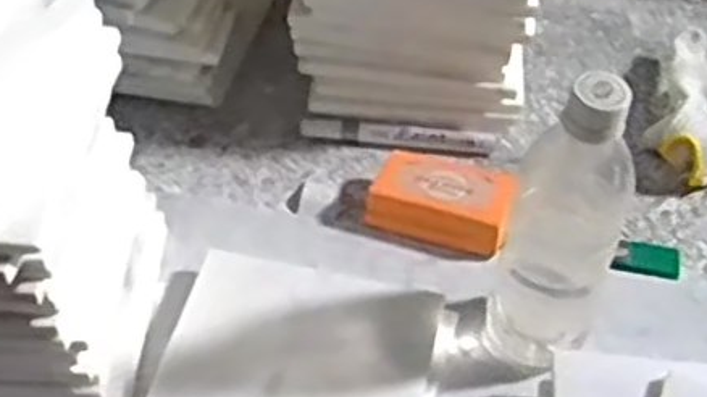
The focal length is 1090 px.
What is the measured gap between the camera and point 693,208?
76.7 cm

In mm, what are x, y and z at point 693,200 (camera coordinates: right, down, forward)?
(245, 1, 772)

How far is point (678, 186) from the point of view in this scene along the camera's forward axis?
77.6 cm

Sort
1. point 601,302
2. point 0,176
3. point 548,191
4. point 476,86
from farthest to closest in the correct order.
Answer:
point 476,86
point 601,302
point 548,191
point 0,176

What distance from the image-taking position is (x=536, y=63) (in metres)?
0.872

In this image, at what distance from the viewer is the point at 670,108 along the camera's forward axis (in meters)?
0.799

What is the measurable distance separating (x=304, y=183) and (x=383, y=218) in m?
0.074

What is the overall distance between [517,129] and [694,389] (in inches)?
10.64

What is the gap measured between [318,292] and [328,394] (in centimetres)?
7.4

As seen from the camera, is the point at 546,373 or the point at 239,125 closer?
the point at 546,373

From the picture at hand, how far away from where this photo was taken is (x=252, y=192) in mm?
772

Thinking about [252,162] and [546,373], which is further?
[252,162]

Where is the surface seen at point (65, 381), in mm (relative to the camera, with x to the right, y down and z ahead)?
(-153, 98, 591)

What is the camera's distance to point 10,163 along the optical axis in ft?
1.660

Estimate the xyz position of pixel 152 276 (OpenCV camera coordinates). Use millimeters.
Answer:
(-125, 49, 690)

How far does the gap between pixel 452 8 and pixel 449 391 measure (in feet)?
0.828

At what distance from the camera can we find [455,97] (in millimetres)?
786

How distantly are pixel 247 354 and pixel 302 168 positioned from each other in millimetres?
188

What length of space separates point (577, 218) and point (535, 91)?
24.4 centimetres

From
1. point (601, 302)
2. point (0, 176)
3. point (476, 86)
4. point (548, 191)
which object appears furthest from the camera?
point (476, 86)

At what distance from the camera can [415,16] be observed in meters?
0.737

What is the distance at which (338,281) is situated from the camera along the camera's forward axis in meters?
0.682

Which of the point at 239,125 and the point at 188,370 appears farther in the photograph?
the point at 239,125
